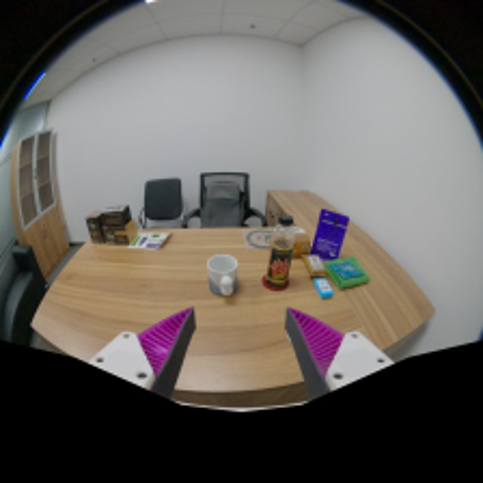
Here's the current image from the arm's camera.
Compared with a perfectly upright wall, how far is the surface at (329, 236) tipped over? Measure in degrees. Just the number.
10
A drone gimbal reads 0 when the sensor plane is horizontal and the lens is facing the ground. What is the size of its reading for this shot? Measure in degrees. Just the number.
60
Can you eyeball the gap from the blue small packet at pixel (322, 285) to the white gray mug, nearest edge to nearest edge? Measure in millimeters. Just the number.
260
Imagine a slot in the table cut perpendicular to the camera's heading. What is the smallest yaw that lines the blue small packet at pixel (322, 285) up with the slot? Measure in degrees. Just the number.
90
